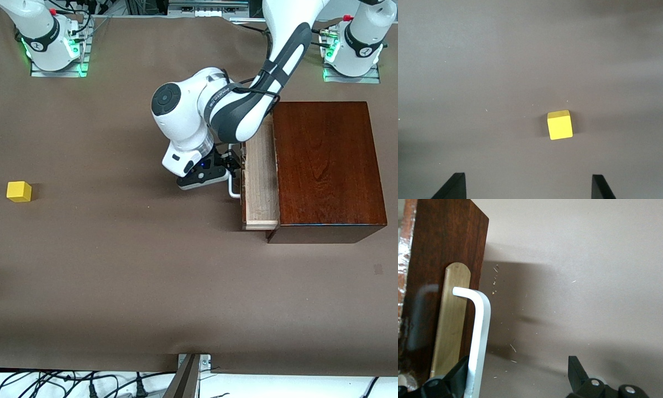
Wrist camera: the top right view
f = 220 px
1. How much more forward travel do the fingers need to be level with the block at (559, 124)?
29.3 cm
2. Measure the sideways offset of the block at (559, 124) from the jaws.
4.5 cm right
